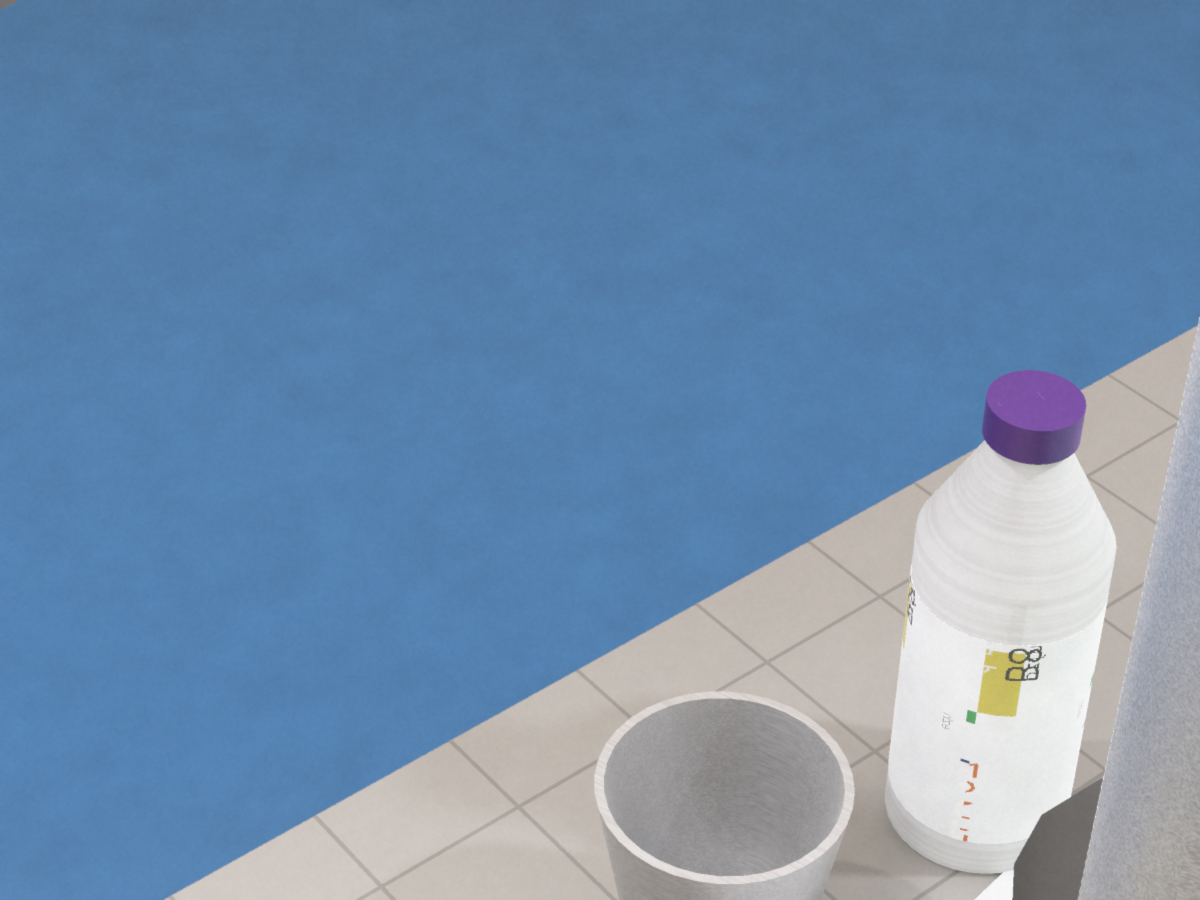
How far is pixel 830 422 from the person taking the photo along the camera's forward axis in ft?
6.598

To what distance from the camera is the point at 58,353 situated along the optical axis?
6.822 feet

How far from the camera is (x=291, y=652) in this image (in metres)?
1.797

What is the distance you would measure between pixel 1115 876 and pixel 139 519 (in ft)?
4.851

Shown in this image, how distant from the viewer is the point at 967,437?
1.997 meters

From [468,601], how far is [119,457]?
1.105 ft

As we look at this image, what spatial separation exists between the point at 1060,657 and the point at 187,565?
1.201 meters

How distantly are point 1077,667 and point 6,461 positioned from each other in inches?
53.32

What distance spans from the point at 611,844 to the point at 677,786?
57 mm

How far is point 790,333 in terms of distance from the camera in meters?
2.107

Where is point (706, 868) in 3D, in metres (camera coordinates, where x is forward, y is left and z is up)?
(0.817, -0.036, -0.141)

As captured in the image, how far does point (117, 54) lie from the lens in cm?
247.0

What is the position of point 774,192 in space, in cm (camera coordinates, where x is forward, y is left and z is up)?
(227.8, -16.4, 24.2)

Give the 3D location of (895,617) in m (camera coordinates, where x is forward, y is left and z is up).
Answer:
(0.923, -0.112, -0.064)

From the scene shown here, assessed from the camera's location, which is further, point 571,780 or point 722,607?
point 722,607

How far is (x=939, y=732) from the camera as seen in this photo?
31.11 inches

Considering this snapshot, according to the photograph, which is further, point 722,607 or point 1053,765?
point 722,607

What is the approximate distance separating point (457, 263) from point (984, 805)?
4.714 feet

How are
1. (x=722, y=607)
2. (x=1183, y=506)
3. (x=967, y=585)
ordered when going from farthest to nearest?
(x=722, y=607) > (x=967, y=585) > (x=1183, y=506)

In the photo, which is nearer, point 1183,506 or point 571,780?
point 1183,506

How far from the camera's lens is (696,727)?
78.7 centimetres

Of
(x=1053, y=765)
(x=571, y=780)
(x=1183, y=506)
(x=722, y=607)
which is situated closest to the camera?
(x=1183, y=506)

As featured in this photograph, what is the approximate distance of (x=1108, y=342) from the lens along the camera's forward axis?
2.099 meters
